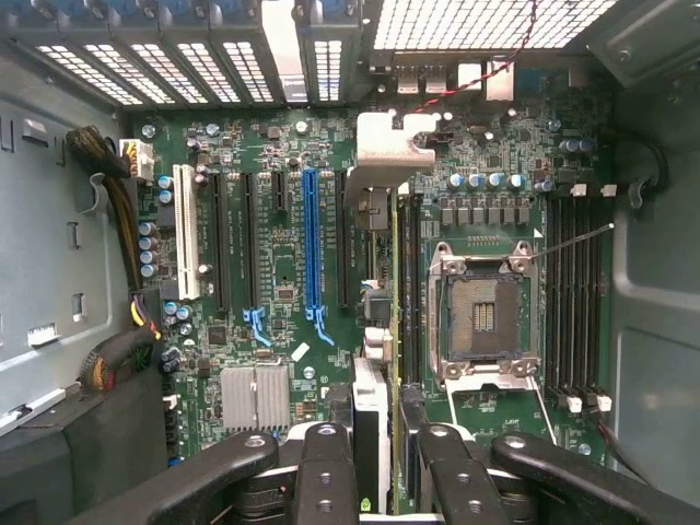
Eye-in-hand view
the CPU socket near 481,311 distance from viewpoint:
0.295 m.
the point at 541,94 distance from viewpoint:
0.287 m.
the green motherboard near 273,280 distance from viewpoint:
0.290 m.
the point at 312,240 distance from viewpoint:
0.282 m.
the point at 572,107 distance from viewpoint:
0.290 m.
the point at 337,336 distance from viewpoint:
0.293 m.
